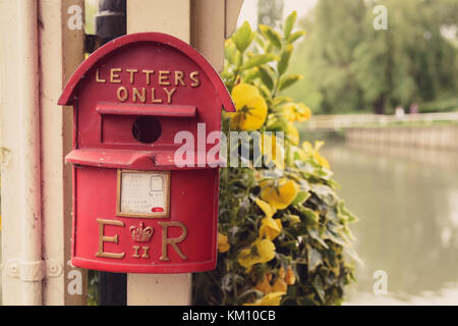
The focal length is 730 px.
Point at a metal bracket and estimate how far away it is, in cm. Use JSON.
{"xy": [33, 269], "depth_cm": 90.9}
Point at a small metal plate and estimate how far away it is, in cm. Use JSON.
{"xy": [142, 194], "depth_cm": 80.0}
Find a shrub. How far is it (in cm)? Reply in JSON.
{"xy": [277, 198], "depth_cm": 98.5}
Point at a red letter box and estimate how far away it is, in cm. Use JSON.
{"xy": [142, 157], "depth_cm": 78.1}
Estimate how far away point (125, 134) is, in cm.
81.5
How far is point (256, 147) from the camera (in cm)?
98.8
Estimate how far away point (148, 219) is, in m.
0.801
